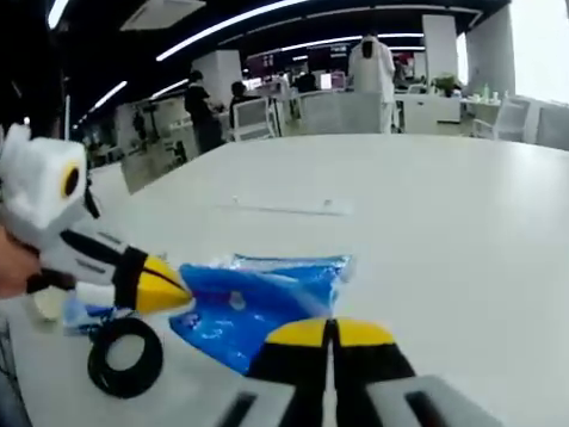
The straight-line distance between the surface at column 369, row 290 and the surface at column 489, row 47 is 5.436 m.
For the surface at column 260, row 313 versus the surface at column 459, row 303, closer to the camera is the surface at column 260, row 313.
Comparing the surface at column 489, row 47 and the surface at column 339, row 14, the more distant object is the surface at column 339, row 14.
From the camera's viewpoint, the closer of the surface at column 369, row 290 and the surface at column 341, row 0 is the surface at column 369, row 290.
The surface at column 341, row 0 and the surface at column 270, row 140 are 4.347 m apart.
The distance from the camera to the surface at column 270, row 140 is 1.050 m.
